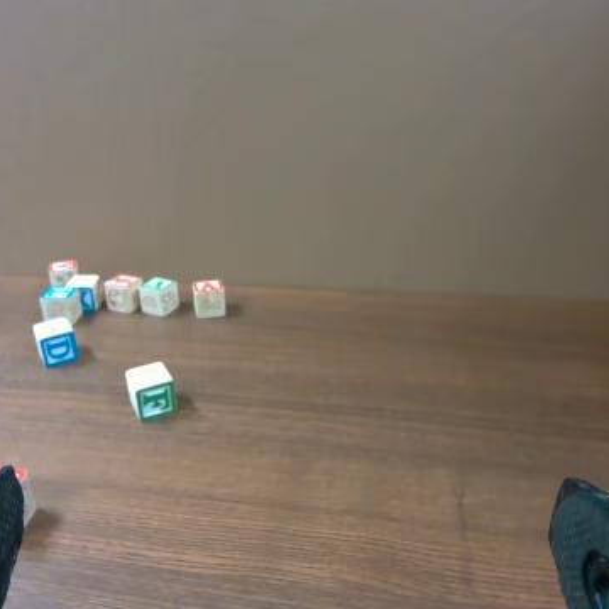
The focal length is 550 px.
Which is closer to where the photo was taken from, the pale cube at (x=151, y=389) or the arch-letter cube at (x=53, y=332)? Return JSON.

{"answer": "pale cube"}

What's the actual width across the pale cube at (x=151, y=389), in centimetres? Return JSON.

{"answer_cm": 3.2}

